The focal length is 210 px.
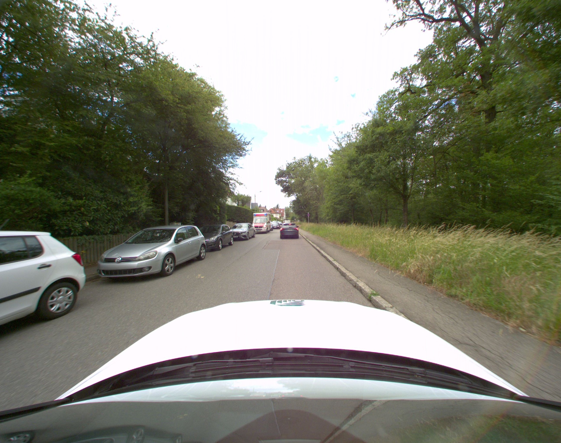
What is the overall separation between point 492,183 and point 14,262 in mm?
13909

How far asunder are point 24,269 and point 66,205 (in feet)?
17.5

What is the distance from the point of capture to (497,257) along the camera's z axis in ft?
17.0

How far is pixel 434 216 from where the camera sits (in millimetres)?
11541

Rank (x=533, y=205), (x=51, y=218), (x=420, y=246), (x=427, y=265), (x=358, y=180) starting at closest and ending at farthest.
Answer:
(x=427, y=265), (x=420, y=246), (x=51, y=218), (x=533, y=205), (x=358, y=180)

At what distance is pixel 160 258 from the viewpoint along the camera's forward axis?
587 centimetres

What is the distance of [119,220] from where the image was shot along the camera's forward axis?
8.69m

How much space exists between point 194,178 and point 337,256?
10.6 metres

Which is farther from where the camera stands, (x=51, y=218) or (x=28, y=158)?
(x=51, y=218)

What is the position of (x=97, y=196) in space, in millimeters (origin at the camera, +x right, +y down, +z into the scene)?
(-6723, -846, 7537)

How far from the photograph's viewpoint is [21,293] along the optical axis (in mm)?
2993

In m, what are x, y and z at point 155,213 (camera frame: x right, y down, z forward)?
(-7.19, -0.35, 11.75)

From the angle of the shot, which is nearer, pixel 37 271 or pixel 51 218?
pixel 37 271

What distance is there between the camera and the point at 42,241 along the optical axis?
11.3 ft

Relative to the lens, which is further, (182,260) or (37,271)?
(182,260)

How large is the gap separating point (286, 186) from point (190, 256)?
49605mm

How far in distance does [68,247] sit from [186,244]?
138 inches

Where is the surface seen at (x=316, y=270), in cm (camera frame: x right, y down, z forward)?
(101, 154, 653)

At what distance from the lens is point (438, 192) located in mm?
10946

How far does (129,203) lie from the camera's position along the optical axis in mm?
9058

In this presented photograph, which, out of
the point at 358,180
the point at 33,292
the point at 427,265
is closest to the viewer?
the point at 33,292

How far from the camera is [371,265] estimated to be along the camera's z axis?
6698mm

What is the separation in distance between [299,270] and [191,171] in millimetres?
8978
